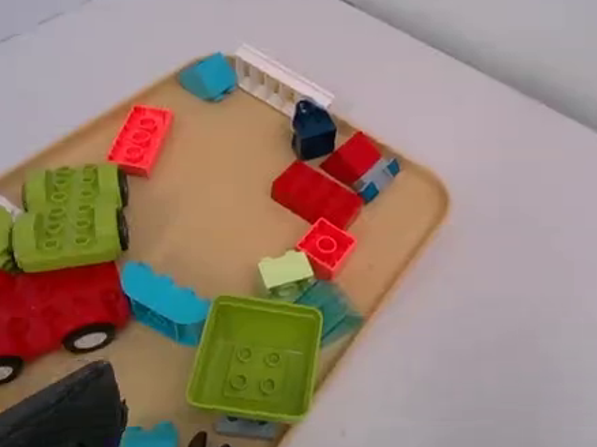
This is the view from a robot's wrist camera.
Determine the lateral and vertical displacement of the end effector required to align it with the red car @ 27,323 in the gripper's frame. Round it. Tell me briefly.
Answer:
Go 19 cm left and 12 cm down.
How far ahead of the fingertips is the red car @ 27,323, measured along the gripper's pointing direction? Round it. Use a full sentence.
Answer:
In the pointing direction, the distance still to close between the jaws and the red car @ 27,323 is 16 cm.
